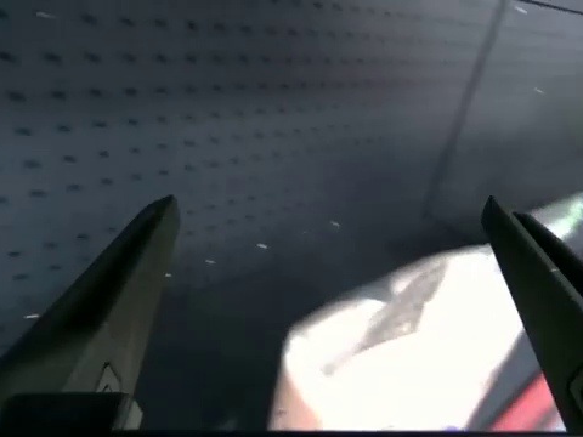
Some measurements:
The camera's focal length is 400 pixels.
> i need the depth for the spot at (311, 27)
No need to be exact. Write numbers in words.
Forty-two centimetres.
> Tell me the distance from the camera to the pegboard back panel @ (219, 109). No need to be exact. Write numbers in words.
Forty-two centimetres.
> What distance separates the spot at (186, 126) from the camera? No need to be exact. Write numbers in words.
Forty centimetres.
